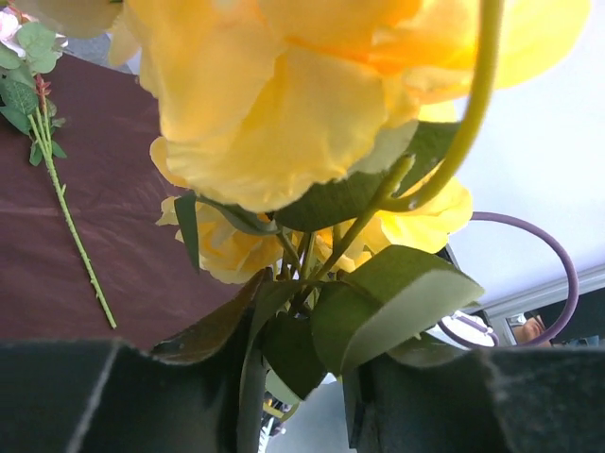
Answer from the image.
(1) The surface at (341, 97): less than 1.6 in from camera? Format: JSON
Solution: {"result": false}
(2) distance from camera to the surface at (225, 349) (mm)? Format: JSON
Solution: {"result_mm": 73}
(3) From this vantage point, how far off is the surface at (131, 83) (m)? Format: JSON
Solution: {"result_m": 0.669}
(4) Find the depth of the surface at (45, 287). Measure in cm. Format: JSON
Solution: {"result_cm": 39.8}
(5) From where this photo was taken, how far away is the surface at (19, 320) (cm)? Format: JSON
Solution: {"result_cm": 36.3}
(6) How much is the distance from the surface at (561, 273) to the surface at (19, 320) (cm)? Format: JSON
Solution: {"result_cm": 90.4}
